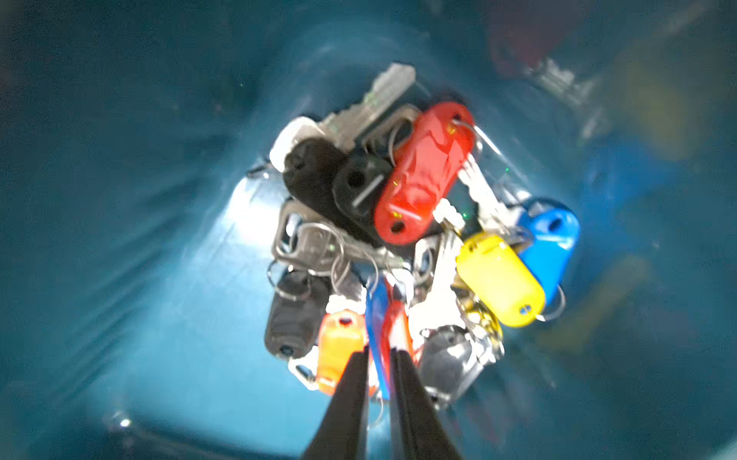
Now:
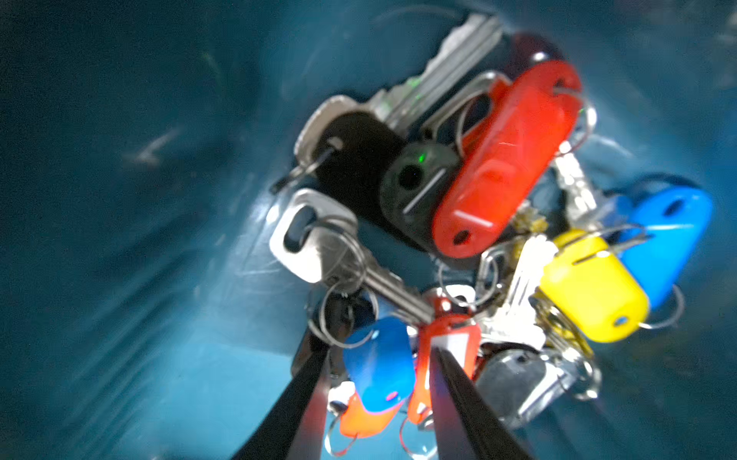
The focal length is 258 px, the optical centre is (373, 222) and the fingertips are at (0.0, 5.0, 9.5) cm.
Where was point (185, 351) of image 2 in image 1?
[166, 305]
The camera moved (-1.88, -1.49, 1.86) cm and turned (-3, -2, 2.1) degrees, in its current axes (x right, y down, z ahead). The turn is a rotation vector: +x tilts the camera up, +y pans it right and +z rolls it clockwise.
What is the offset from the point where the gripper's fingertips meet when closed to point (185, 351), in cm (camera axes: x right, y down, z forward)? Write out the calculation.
Match in image 1: (166, 305)
Lens distortion: small
With the camera's turn undone = (166, 305) rotated by (3, 2, -2.1) degrees = (186, 295)
Parallax in y = 295 - 351 = -56 px
Pixels from centre = 295 - 222 = 73 px
Depth = (focal length * move down - pixels from centre * move ahead) / parallax = (258 * (-1.49) - 73 * 1.86) / (-56) = (-384.42 - 135.78) / (-56) = -520.2 / (-56) = 9.3 cm
Right of the camera ~ -6.8 cm
Down from the camera ~ 4.4 cm
From the fingertips = (right, down, depth) - fingertips = (-6.8, 4.4, 9.3) - (0.0, 5.0, 9.5) = (-6.8, -0.6, -0.2) cm
Would the fingertips close on that exact spot? no
